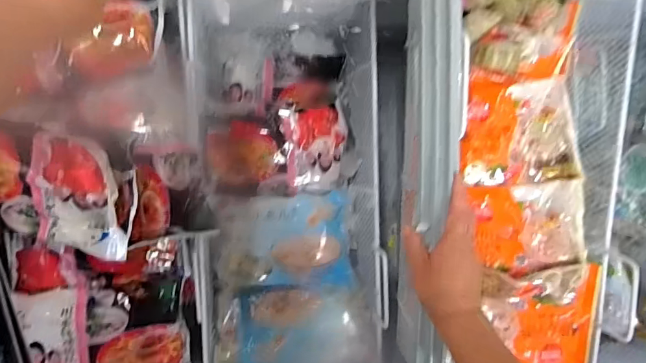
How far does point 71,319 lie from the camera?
0.59 m

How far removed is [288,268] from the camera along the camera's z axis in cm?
68.9

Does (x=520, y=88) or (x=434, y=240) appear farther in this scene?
(x=520, y=88)

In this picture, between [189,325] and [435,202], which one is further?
[189,325]

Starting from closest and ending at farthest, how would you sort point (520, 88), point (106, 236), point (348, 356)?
point (106, 236)
point (520, 88)
point (348, 356)

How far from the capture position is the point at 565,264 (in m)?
0.61

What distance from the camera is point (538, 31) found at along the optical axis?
0.62m

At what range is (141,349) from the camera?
623 millimetres

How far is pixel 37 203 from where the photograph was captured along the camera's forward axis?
53.9 centimetres

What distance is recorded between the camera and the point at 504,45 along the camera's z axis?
59.0 cm

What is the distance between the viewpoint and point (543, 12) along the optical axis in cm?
60.1

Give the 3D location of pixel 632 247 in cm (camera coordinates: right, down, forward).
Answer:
(49.2, 10.6, 72.4)

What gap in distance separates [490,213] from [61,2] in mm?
534

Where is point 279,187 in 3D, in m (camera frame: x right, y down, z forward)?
(-0.068, 0.010, 0.704)

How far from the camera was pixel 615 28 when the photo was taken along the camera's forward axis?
60.2 cm

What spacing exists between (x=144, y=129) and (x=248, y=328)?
0.32 meters

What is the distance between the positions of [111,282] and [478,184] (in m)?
0.53

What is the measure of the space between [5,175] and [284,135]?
0.35 m

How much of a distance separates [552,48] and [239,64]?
478 millimetres

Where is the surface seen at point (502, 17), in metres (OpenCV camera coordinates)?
(0.246, -0.225, 0.621)

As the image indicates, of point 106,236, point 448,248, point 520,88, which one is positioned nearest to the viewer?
point 448,248

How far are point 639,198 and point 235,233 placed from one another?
0.63 metres

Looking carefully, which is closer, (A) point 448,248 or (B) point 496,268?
(A) point 448,248
